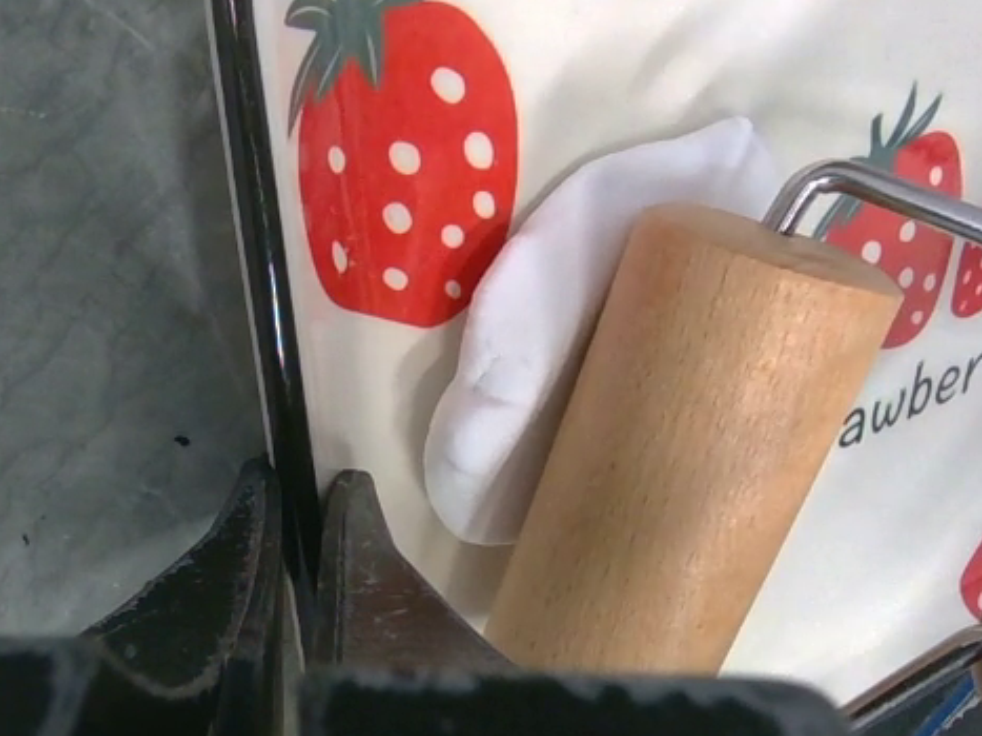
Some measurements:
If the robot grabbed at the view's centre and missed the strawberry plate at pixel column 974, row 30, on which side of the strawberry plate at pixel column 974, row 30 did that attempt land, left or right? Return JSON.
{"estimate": "left"}
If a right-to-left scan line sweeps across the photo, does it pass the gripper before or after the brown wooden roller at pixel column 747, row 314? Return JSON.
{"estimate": "after"}
